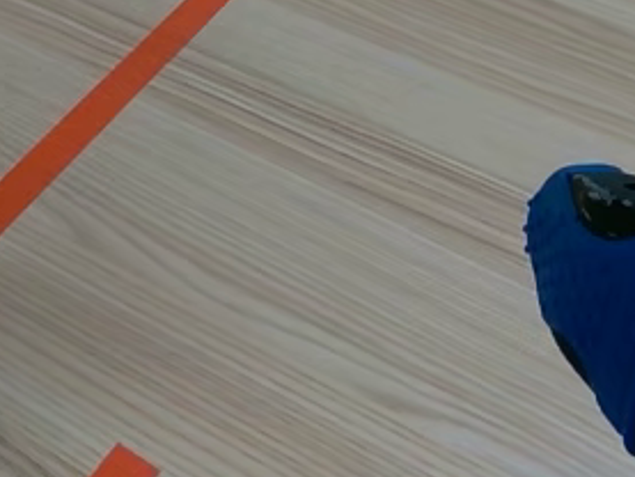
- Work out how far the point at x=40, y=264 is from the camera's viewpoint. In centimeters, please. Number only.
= 36
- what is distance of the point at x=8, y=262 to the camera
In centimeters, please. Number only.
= 36
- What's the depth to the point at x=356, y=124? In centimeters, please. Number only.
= 41
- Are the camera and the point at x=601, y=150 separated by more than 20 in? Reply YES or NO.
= NO
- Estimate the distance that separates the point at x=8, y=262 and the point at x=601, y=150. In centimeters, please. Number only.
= 26
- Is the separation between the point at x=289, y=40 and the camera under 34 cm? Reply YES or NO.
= NO
